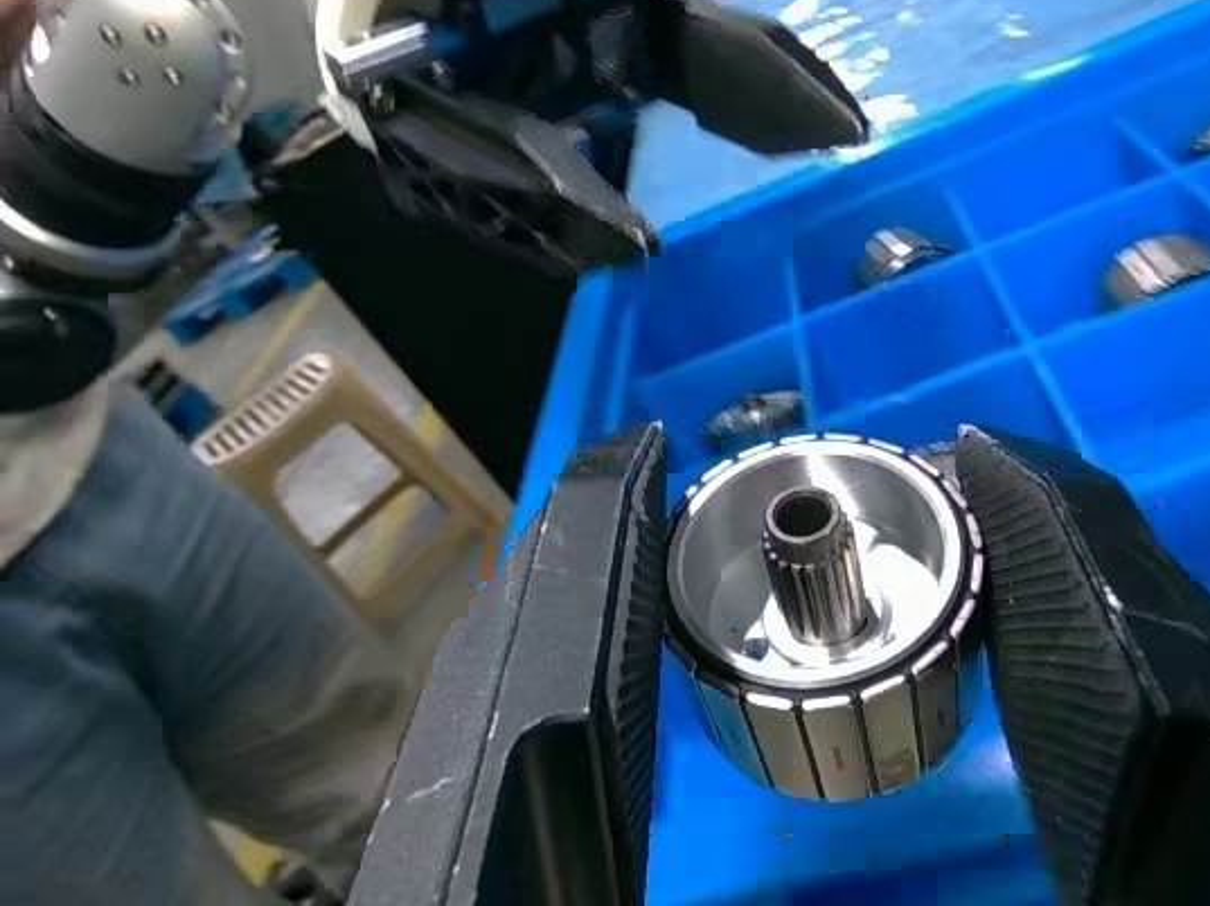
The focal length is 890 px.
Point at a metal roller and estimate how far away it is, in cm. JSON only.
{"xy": [823, 562], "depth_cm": 8.1}
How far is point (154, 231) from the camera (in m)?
0.28
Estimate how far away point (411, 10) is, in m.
0.18
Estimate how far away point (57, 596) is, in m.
0.49
